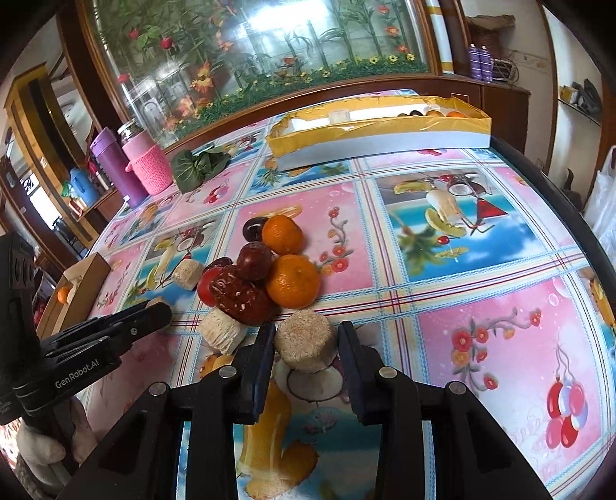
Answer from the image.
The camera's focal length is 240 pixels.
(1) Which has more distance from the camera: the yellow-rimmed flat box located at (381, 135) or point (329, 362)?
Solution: I'd go with the yellow-rimmed flat box located at (381, 135).
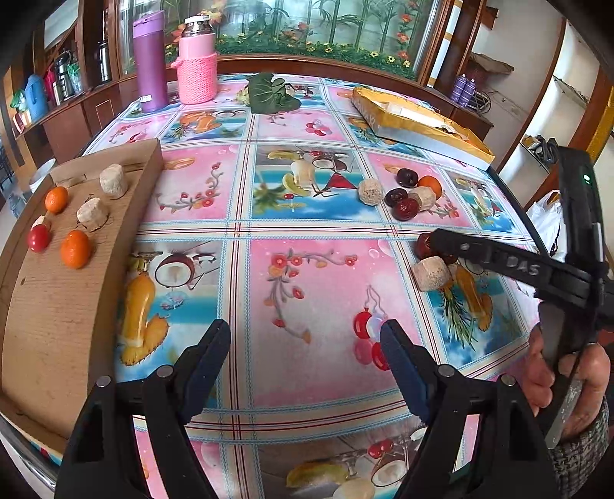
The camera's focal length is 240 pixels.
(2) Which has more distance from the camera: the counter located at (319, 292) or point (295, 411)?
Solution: I'd go with the counter located at (319, 292).
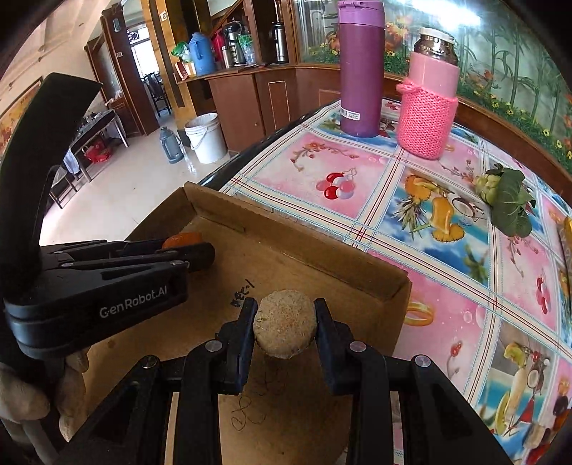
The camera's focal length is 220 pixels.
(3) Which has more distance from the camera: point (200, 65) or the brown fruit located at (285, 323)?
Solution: I'd go with point (200, 65).
